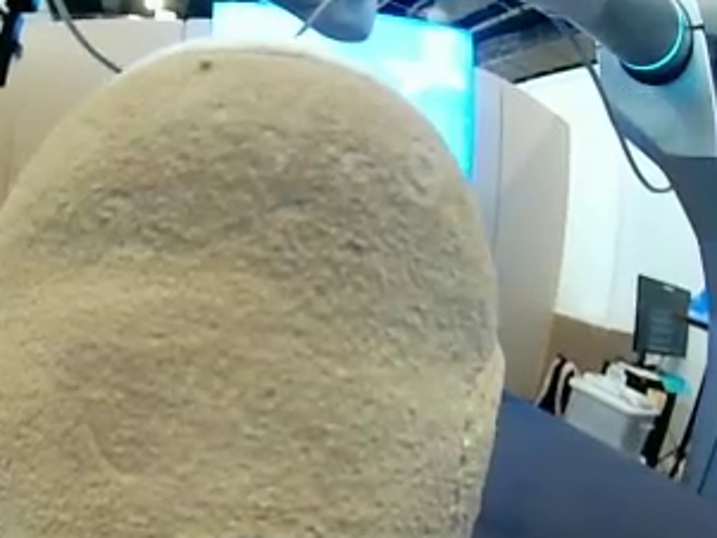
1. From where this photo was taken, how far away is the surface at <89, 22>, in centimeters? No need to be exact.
199 centimeters
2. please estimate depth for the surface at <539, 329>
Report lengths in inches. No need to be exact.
116 inches
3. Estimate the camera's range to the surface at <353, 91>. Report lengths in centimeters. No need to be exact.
6 centimeters
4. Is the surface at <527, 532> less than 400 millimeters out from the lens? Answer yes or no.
yes
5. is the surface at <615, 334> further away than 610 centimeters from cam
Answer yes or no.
no
